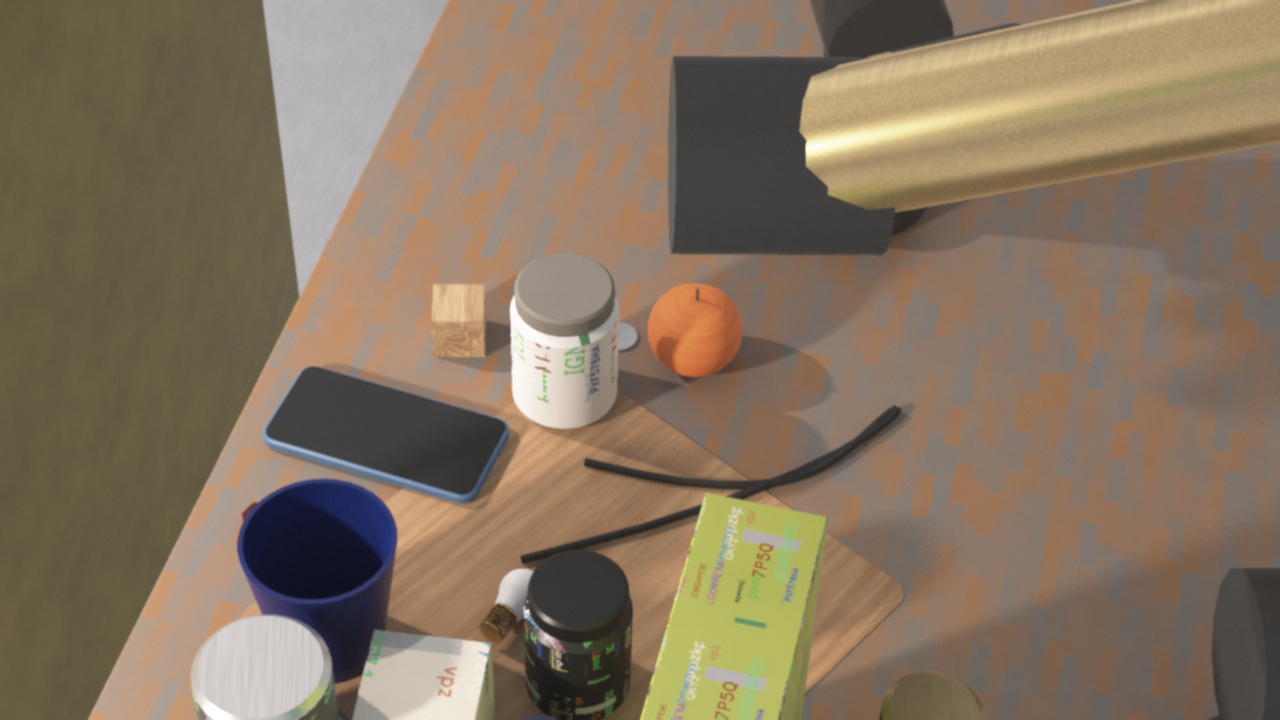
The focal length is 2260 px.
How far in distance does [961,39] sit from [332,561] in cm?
52.1

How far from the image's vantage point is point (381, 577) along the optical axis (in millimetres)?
1253

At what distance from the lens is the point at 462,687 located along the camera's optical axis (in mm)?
1229

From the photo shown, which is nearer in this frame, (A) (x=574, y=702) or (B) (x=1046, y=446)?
(A) (x=574, y=702)

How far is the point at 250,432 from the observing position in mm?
1446

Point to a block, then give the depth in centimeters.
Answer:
[458, 320], 147.1 centimeters

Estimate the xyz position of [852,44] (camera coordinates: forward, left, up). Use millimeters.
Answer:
(1456, -137, 203)

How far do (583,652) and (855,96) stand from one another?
0.378 m

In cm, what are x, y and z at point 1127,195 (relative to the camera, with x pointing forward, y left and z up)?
(161.9, -35.0, 11.8)

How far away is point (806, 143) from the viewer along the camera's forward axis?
3.399ft

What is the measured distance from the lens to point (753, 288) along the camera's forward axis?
1.546m

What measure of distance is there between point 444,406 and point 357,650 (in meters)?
0.213

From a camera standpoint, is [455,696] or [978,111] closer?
[978,111]

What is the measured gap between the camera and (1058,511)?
55.80 inches

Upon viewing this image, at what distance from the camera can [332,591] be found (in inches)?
53.10

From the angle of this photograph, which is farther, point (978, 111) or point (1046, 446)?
point (1046, 446)

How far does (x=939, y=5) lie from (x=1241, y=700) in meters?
0.518

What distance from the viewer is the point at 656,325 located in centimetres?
146.1
